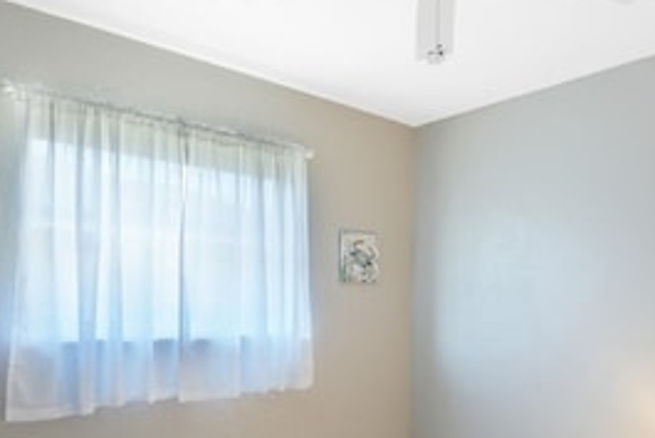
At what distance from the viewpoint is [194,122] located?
3.05 m

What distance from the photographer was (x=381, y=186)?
3846 millimetres

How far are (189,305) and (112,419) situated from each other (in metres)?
0.60

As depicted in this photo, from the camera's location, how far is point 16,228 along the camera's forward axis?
258cm

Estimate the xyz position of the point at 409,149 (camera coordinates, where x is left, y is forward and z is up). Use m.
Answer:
(-0.59, 4.01, 0.45)

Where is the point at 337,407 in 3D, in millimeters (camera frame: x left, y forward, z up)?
(-85, 3463, -1134)

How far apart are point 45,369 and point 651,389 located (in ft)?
8.79

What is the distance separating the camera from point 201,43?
2.99 metres

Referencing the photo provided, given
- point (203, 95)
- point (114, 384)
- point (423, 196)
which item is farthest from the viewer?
point (423, 196)

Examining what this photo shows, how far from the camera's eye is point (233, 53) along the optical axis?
308cm

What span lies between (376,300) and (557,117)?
154cm

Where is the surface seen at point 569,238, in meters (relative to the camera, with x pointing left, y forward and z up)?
(-1.31, 3.03, -0.11)

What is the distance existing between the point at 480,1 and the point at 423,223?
1.74 metres

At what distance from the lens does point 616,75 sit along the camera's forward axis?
2910 millimetres

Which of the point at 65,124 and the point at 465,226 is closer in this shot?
the point at 65,124

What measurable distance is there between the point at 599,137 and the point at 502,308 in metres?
1.08

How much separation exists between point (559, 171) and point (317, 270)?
4.83 ft

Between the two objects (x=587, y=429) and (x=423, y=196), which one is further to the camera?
(x=423, y=196)

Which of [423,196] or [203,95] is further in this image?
[423,196]

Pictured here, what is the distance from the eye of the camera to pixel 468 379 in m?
3.48

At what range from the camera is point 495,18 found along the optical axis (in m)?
2.54

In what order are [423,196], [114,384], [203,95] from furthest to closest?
[423,196] → [203,95] → [114,384]

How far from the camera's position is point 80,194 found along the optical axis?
106 inches
